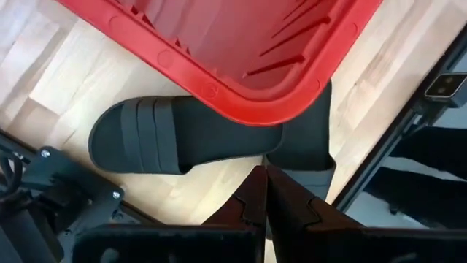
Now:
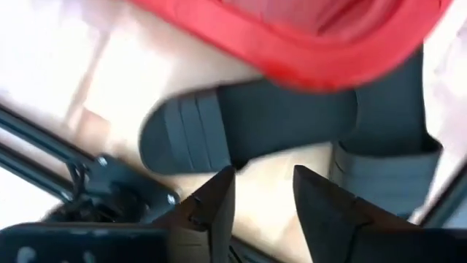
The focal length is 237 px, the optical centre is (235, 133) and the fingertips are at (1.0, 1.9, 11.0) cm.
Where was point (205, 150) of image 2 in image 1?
[156, 153]
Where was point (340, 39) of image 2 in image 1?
[266, 95]
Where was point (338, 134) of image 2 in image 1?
[266, 150]
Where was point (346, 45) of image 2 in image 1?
[268, 99]
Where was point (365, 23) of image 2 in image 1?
[280, 88]
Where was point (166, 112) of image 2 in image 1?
[122, 113]
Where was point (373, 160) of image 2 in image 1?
[292, 172]
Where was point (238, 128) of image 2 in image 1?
[187, 137]
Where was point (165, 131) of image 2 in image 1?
[119, 131]
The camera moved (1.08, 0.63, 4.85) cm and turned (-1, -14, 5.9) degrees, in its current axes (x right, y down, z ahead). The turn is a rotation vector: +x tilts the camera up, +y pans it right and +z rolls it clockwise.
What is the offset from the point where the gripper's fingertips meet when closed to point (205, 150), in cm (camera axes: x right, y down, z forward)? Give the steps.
Match in image 1: (156, 153)
Lens distortion: small
Corrected for the turn = (156, 153) rotated by (1, 14, -5.9) degrees = (219, 153)
Shift in x = 219 - 205 = 14 px
Pixels from centre = 219 - 235 = -16 px
Depth = (focal length * move right - pixels from centre * move ahead) / shift = (237 * 1.08 - (-16) * 4.85) / 14 = (255.96 - (-77.6)) / 14 = 333.56 / 14 = 23.8 cm
Right of the camera = (x - centre x) * depth / focal length = (205 - 235) * 23.8 / 237 = -3.0 cm
Down from the camera = (y - centre y) * depth / focal length = (150 - 133) * 23.8 / 237 = 1.7 cm
Offset = (right, down, depth) - fingertips = (-3.0, 1.7, 23.8) - (1.0, 1.9, 11.0) = (-4.0, -0.2, 12.8) cm
Between the fingers? no
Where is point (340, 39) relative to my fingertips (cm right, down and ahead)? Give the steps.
Match in image 1: (266, 95)
Lens distortion: small
Corrected for the turn = (266, 95) rotated by (1, 14, -5.9) degrees = (324, 82)
Shift in y = 82 - 39 = 43 px
Pixels from centre = 82 - 133 = -51 px
Depth = (focal length * move down - pixels from centre * move ahead) / shift = (237 * 0.63 - (-51) * 4.85) / 43 = (149.31 - (-247.35)) / 43 = 396.66 / 43 = 9.2 cm
Right of the camera = (x - centre x) * depth / focal length = (340 - 235) * 9.2 / 237 = 4.1 cm
Down from the camera = (y - centre y) * depth / focal length = (39 - 133) * 9.2 / 237 = -3.6 cm
Offset = (right, down, depth) - fingertips = (4.1, -3.6, 9.2) - (1.0, 1.9, 11.0) = (3.1, -5.5, -1.8) cm
Between the fingers? no
